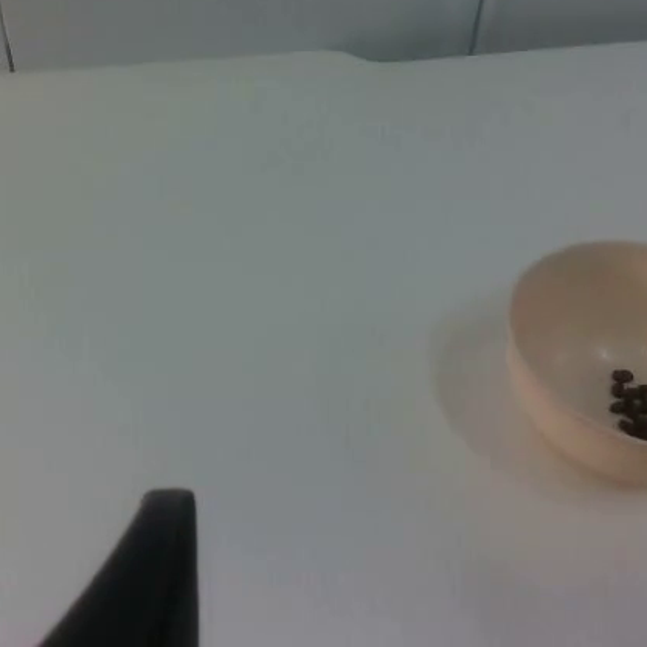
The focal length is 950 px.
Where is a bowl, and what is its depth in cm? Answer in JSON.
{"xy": [605, 306], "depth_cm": 55.5}
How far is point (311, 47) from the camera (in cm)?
81.1
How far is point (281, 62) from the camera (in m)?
0.807
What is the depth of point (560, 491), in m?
0.507
